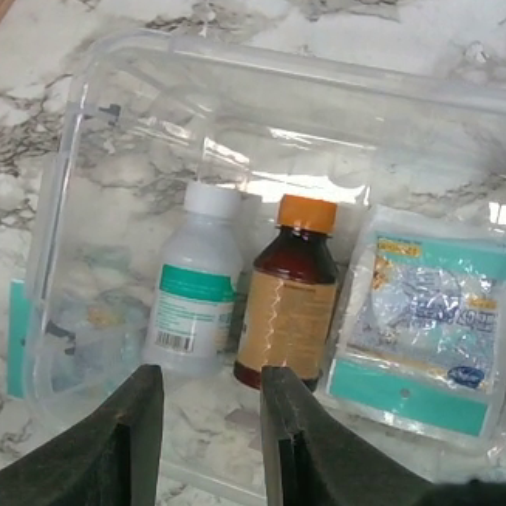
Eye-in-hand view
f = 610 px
**Question:** If something is placed just left of the brown bottle at (293,282) in the picture, is it on the side of the brown bottle at (293,282) that faces the white bottle at (200,256)?
a: yes
b: no
**Answer:** a: yes

**Question:** If the white bottle at (200,256) were pushed straight away from the brown bottle at (293,282), which way would it move from the camera's view, right or left?
a: left
b: right
**Answer:** a: left

